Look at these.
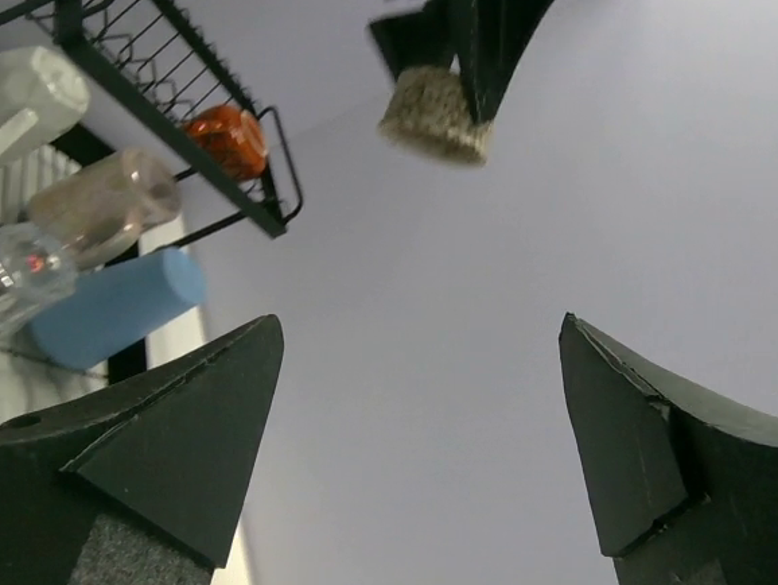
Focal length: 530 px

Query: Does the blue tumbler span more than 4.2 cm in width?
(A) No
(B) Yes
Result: (B)
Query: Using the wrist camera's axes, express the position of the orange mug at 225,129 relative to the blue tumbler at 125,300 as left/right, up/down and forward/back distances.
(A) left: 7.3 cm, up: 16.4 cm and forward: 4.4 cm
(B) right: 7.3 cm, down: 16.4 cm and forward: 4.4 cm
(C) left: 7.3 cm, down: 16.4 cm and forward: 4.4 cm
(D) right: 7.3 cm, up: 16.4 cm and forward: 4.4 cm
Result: (D)
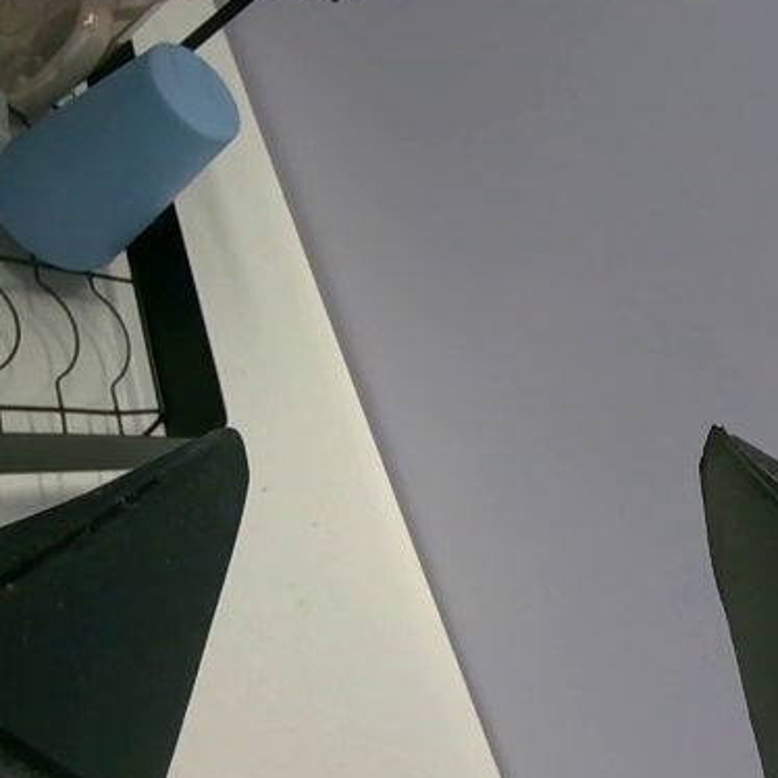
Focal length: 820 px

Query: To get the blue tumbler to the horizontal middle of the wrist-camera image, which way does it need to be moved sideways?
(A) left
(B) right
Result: (B)
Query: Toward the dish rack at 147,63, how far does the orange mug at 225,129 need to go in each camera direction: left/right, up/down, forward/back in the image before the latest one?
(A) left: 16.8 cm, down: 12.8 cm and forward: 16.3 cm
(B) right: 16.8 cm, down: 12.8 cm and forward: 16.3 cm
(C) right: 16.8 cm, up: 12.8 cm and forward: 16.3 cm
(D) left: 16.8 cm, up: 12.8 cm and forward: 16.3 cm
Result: (D)
